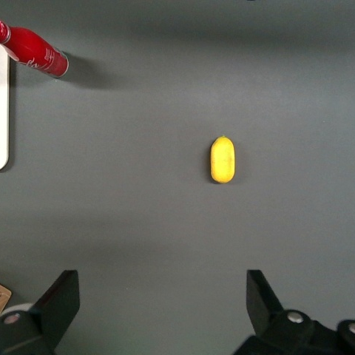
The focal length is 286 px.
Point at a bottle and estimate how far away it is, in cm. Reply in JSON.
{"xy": [29, 46], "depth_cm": 40.9}
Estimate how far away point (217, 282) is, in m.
0.601
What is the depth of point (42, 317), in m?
0.106
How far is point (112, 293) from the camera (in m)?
0.602
